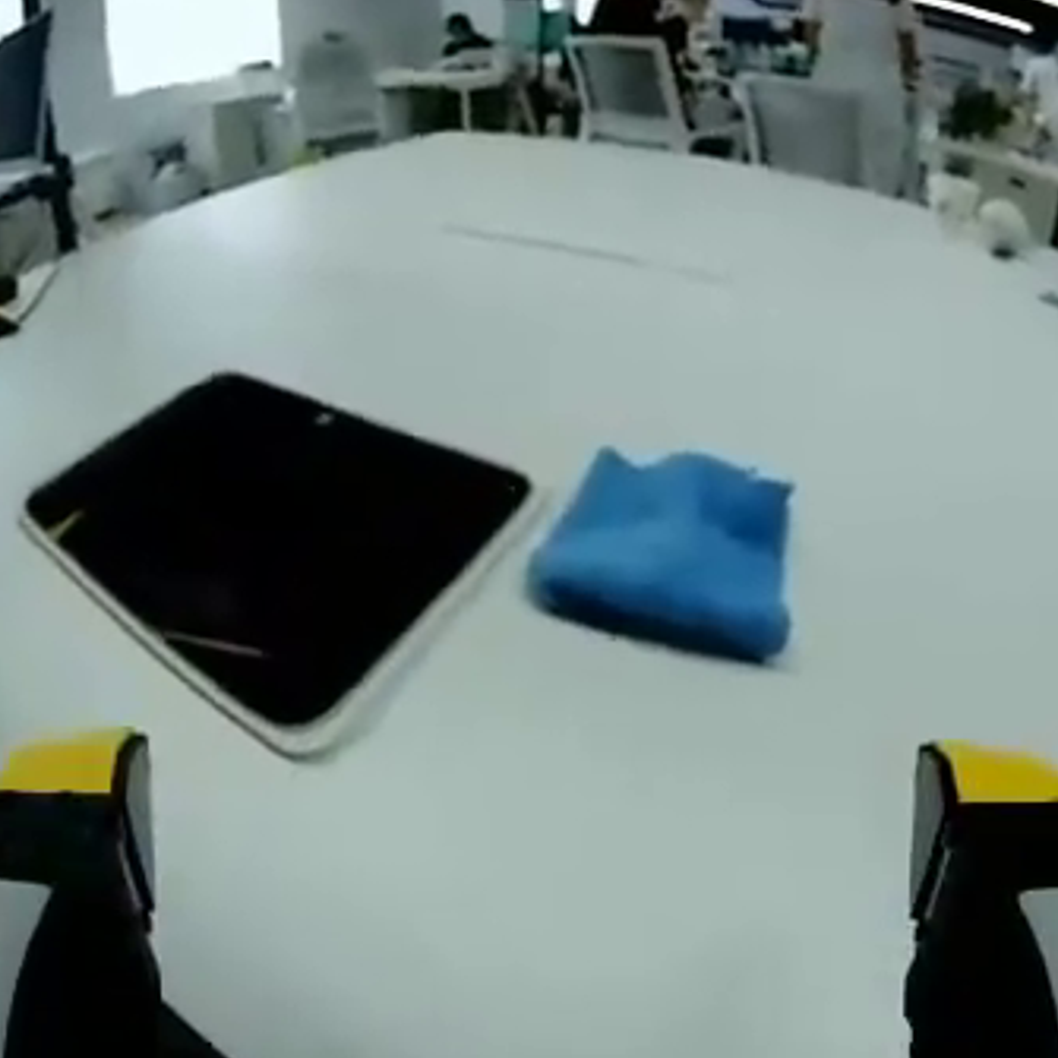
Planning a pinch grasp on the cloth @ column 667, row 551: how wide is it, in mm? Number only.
93
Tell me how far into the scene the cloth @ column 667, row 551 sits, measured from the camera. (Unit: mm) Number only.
237
